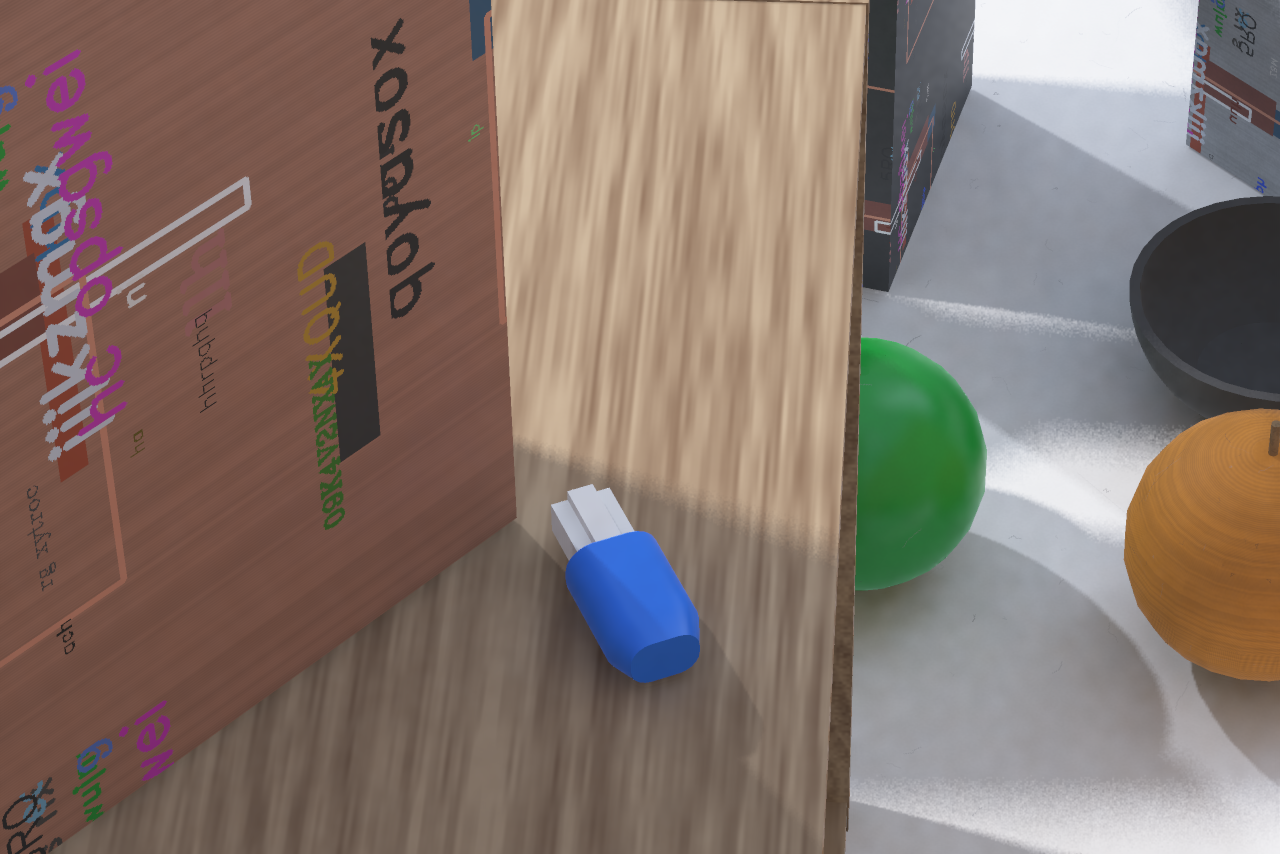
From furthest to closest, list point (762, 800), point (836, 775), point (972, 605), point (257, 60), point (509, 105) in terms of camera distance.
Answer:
point (972, 605) > point (836, 775) > point (509, 105) > point (762, 800) > point (257, 60)

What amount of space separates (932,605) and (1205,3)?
212 mm

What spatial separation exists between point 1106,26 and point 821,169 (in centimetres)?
47.4

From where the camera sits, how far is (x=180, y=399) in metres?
0.728

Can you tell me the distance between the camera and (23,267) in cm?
68.2

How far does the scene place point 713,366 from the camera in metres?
0.851

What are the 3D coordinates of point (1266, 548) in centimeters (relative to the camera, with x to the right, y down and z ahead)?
(15.7, 3.0, 110.5)

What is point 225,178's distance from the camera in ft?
2.322

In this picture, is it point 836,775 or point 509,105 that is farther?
point 836,775

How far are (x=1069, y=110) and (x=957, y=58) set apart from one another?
0.150ft

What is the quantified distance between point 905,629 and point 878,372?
0.073 meters

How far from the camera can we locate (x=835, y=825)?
1.101 m

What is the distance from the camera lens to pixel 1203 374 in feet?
3.893

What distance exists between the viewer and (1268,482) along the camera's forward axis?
3.646 ft

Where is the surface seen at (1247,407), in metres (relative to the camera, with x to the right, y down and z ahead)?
(0.163, -0.005, 1.183)

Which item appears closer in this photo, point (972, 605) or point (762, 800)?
point (762, 800)

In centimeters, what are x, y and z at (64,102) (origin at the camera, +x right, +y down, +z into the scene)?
(-8.8, -4.9, 67.0)

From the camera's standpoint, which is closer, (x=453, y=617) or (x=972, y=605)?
(x=453, y=617)

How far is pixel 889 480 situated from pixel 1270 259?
17.2cm

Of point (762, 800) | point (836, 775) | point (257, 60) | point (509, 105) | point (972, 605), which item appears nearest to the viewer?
point (257, 60)

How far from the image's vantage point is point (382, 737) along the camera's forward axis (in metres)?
0.782

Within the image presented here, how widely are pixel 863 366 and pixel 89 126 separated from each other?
0.487 meters

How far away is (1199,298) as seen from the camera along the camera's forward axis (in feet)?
4.072
